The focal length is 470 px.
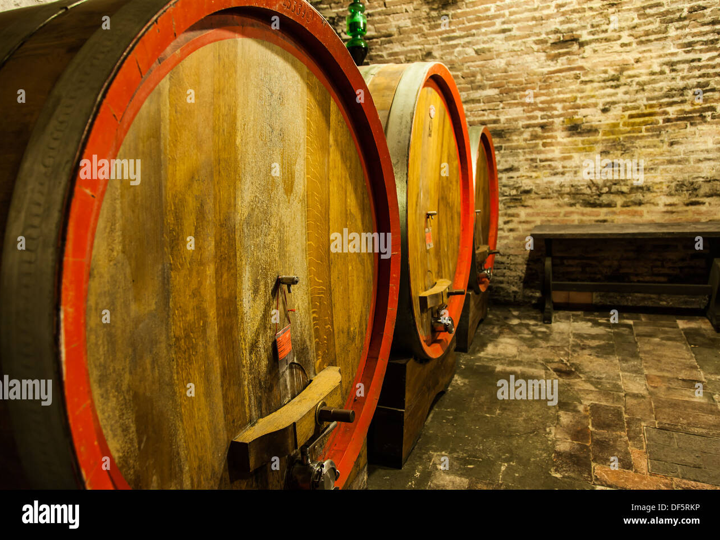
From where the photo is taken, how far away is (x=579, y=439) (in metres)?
2.62

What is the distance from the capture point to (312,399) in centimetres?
107

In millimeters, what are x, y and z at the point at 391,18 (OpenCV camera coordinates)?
(380, -3074, 5769)

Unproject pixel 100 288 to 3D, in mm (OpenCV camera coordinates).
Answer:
(-336, 25, 613)

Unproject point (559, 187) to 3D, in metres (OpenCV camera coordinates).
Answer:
(2.31, -0.96, 5.46)

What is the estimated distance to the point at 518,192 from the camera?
564 centimetres

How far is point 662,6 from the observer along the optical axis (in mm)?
4791

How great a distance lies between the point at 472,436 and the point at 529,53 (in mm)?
4455

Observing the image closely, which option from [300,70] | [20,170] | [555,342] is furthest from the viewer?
[555,342]

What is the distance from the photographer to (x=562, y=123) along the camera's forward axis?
532cm

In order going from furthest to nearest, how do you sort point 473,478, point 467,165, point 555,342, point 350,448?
1. point 555,342
2. point 467,165
3. point 473,478
4. point 350,448

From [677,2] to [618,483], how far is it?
16.0 ft

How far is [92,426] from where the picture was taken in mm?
572

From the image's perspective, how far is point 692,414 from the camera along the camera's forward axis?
9.32ft

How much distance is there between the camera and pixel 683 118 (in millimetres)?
4896

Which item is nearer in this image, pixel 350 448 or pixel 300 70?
pixel 300 70

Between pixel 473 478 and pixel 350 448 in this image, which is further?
pixel 473 478

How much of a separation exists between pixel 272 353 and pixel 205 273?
0.29 metres

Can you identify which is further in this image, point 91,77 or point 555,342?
point 555,342

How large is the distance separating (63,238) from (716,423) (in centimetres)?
337

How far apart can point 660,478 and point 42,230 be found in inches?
106

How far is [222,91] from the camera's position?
0.86m

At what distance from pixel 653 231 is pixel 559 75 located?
6.55 feet
